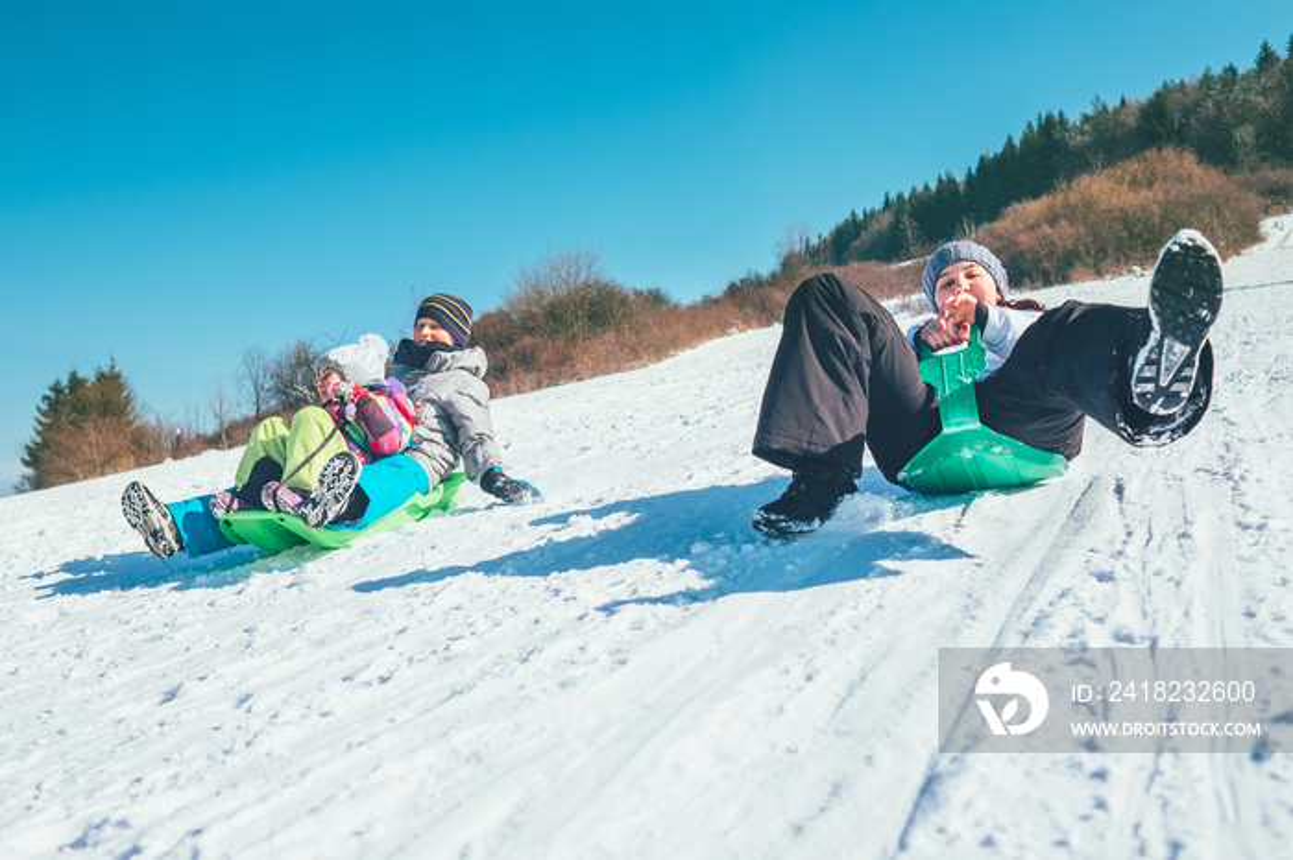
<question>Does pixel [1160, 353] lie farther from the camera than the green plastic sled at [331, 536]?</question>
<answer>Nope.</answer>
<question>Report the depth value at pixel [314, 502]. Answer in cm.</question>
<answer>The z-distance from the camera to pixel [314, 502] is 202.3 centimeters.</answer>
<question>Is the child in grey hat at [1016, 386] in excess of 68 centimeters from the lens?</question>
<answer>Yep.</answer>
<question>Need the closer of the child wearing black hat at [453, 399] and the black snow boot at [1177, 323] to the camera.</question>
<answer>For the child wearing black hat at [453, 399] versus the black snow boot at [1177, 323], closer to the camera is the black snow boot.</answer>
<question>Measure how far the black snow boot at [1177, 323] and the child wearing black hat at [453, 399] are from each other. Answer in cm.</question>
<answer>The vector from the black snow boot at [1177, 323] to the child wearing black hat at [453, 399] has a length of 196.2 centimeters.</answer>
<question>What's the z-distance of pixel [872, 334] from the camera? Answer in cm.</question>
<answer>The range from the camera to pixel [872, 334] is 162.1 centimeters.</answer>
